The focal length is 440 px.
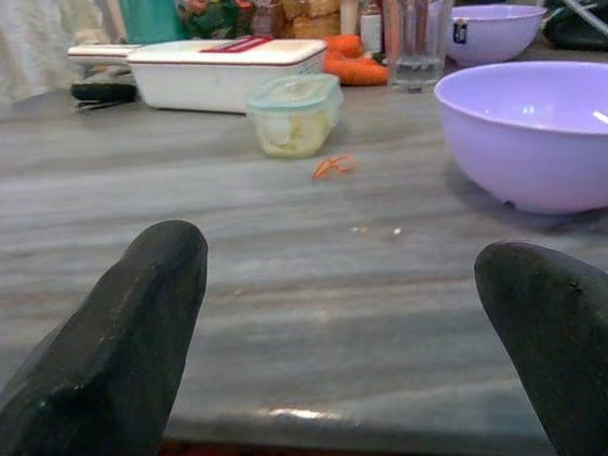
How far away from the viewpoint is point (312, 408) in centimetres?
15.1

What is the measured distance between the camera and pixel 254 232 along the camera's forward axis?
0.25m

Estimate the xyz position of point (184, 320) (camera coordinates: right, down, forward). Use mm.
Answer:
(-24, 19, 89)

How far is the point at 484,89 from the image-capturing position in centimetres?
28.6

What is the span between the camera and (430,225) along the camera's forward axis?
242 mm

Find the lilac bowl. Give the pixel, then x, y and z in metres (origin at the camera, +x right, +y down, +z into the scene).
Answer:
[557, 133], at (0.110, -0.041, 0.184)

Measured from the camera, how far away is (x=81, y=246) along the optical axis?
25.5cm

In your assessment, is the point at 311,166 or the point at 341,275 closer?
the point at 341,275

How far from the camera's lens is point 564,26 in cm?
57.9

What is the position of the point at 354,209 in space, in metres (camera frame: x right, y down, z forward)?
(0.031, -0.011, 0.265)

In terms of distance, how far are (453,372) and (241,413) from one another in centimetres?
7.7

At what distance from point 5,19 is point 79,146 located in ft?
1.55

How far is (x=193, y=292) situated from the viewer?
0.10m

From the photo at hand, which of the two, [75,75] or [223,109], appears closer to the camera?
[223,109]

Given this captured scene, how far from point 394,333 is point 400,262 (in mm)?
48

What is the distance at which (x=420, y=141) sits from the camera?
0.35 m

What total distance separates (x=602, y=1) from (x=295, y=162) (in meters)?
0.52

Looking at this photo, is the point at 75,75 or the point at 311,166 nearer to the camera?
the point at 311,166
